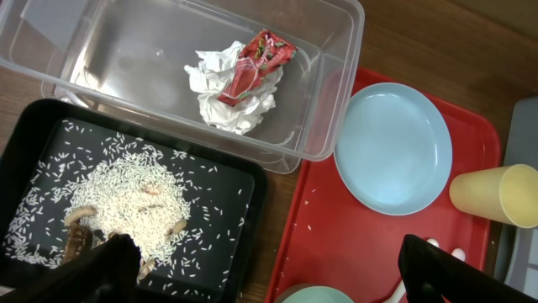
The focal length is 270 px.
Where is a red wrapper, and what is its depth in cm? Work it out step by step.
Location: (267, 53)
Opposite edges: (240, 56), (262, 78)
Span in the image = √((262 - 240)² + (78 - 56)²) = 31 px
Physical span ≈ 3.9 cm
Depth = focal length · physical span / span in the image = 270 · 3.9 / 31 = 34.0 cm
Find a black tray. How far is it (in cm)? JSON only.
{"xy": [53, 121], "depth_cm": 31.0}
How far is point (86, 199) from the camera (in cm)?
30.8
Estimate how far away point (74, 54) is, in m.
0.32
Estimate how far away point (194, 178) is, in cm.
33.5
